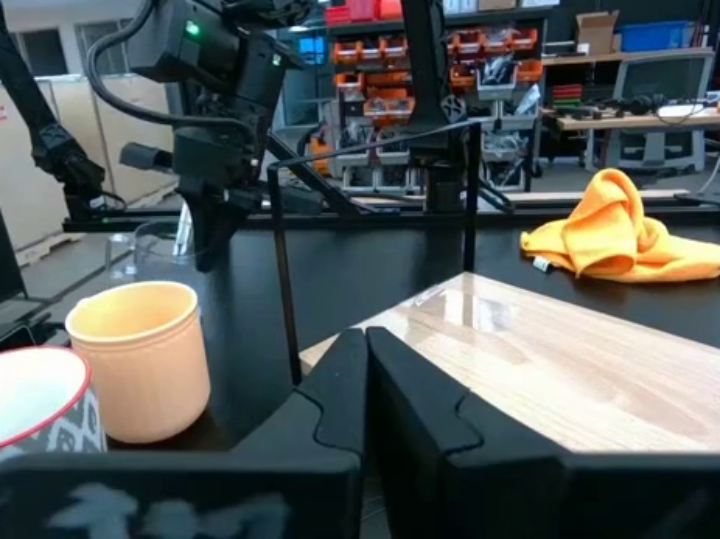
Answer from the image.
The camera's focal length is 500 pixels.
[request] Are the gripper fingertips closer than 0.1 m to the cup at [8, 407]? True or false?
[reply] False.
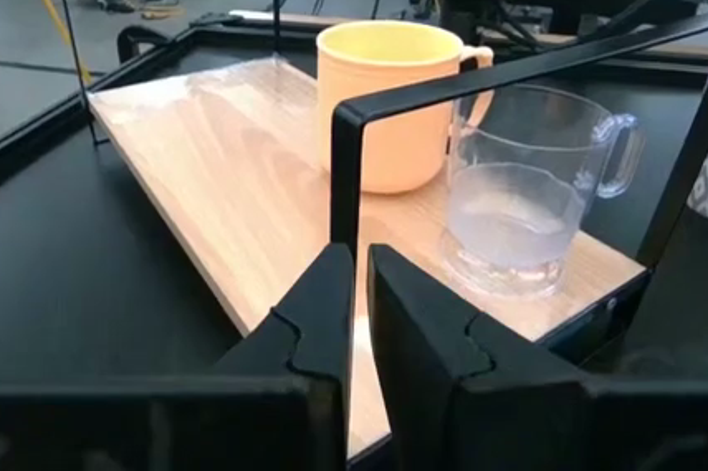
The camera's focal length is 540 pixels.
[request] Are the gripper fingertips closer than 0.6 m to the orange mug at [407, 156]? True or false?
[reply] True.
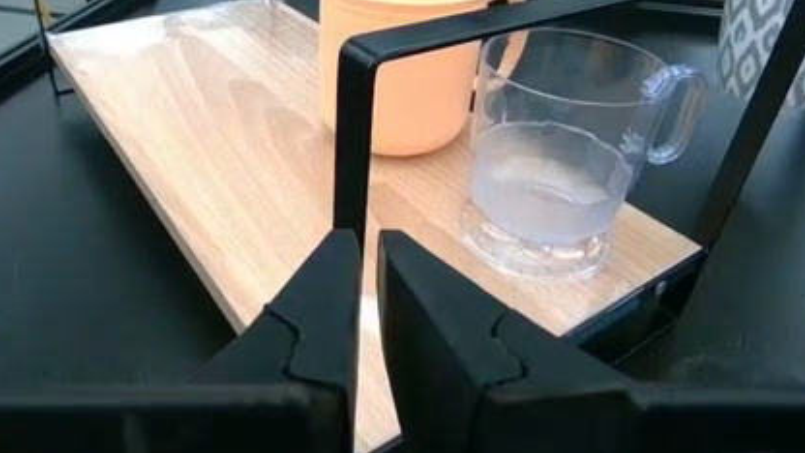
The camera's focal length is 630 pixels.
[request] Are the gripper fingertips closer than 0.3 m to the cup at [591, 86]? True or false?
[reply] True.
